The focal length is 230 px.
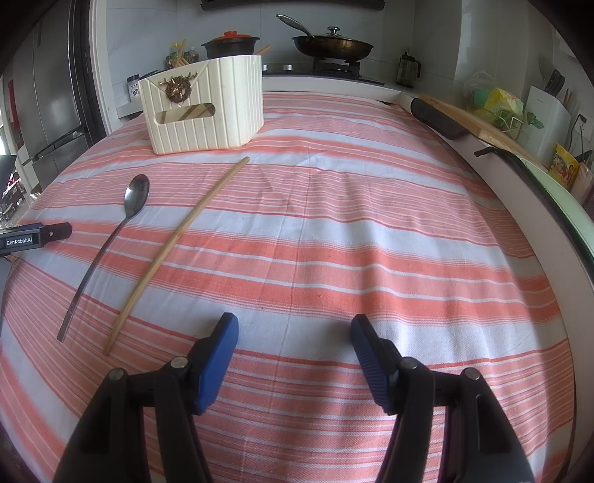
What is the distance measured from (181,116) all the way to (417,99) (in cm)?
54.1

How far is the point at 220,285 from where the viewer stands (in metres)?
0.136

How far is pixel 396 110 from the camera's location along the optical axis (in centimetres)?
53.4

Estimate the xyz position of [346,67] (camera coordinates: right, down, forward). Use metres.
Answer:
(0.192, -0.680, 0.687)

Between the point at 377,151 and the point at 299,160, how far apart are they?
4.48 inches

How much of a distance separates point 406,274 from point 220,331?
4.79 inches

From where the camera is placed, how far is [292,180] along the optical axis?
221 mm

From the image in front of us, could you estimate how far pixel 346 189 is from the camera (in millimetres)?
210

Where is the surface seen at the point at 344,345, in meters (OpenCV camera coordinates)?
(0.025, 0.054, 0.110)

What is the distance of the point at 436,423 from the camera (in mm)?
75

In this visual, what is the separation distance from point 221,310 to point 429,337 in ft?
0.410

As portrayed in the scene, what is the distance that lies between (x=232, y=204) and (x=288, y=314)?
0.372 feet

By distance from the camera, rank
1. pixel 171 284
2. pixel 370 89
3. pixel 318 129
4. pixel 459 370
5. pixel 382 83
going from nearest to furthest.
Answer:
pixel 459 370 < pixel 171 284 < pixel 318 129 < pixel 370 89 < pixel 382 83

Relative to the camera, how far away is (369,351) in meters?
0.084

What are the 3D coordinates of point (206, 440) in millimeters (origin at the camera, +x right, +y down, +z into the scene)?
(-43, 93, 71)

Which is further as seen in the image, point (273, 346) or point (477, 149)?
point (477, 149)

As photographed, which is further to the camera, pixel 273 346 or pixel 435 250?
pixel 435 250

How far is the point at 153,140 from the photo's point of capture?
266 millimetres

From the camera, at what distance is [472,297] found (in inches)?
5.05

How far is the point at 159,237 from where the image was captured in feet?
0.535

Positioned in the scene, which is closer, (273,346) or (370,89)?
(273,346)

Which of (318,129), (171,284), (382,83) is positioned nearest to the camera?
(171,284)

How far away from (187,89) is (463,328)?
35.6cm
